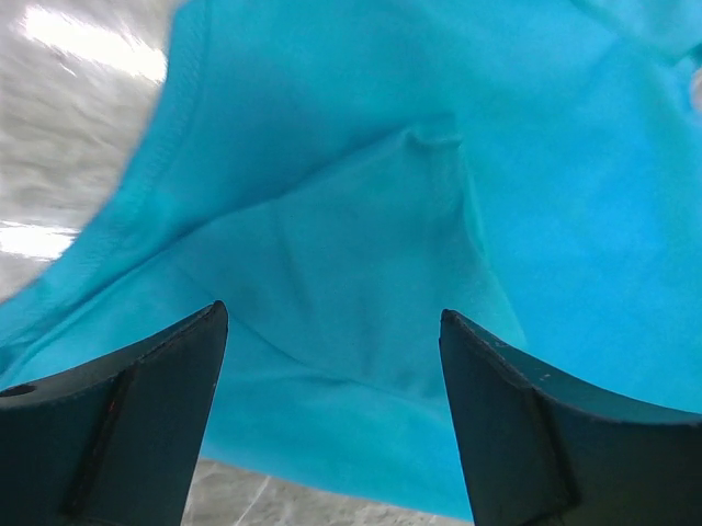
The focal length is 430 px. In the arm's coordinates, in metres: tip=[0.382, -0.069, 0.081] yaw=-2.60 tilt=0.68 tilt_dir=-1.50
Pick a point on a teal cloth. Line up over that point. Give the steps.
Teal cloth: pixel (354, 169)
Spot straight below the gripper: (293, 266)
Error right in the image ≈ 0.030 m
Error up in the image ≈ 0.046 m
Image right, in the arm's axes = (cos(yaw), sin(yaw)) = (cos(-2.60), sin(-2.60)) = (-0.857, -0.516)
Image up, in the arm's axes = (-sin(yaw), cos(yaw)) = (0.516, -0.857)
Move = error right × image right + error up × image up = 0.030 × (-0.857, -0.516) + 0.046 × (0.516, -0.857) = (-0.002, -0.055) m
Target = tip + move = (0.382, -0.069) + (-0.002, -0.055) = (0.380, -0.124) m
Distance to move = √((-0.002)² + (-0.055)²) = 0.055 m
Lined up already (within 0.02 m)? 0.055 ≥ 0.02, so no
